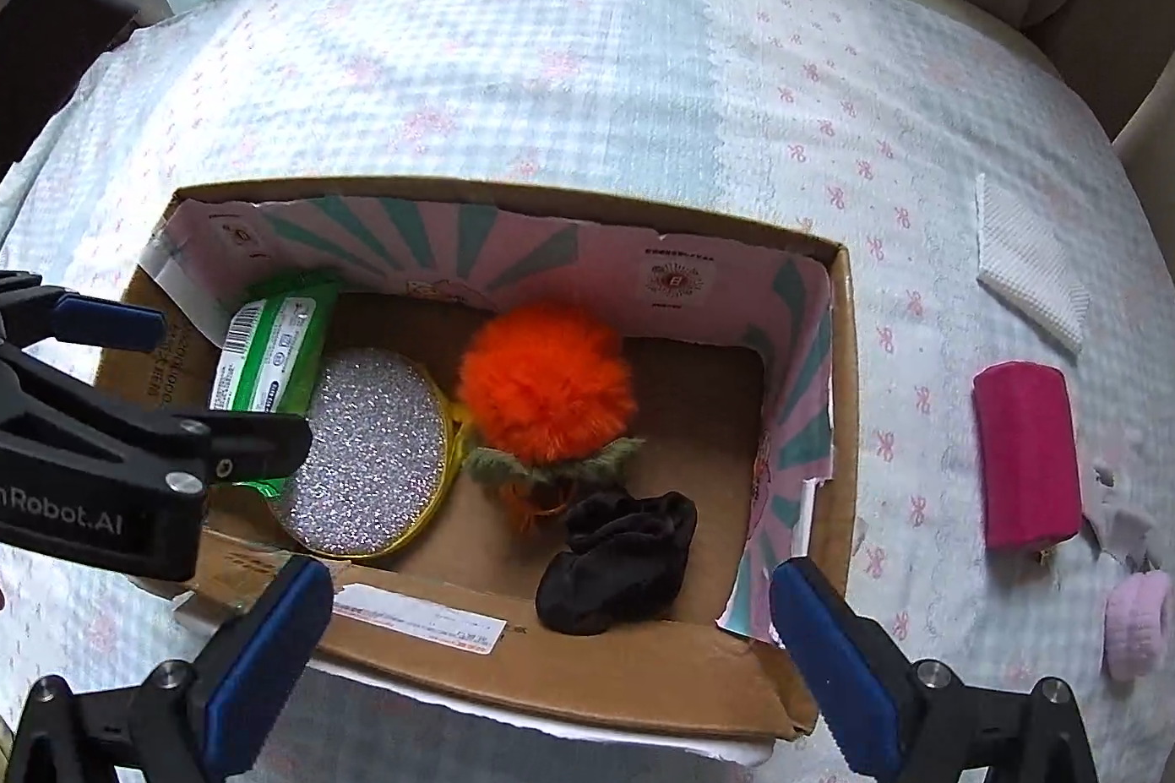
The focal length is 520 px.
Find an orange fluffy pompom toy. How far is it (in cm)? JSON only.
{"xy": [544, 392], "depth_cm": 19.7}
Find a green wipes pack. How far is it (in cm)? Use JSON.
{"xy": [276, 335], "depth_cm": 23.4}
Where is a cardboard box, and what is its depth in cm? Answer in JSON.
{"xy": [675, 674], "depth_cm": 15.6}
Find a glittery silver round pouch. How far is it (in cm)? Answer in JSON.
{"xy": [379, 469], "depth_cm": 23.8}
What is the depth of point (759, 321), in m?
0.214
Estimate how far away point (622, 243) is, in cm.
18.2
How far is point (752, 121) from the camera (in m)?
0.286
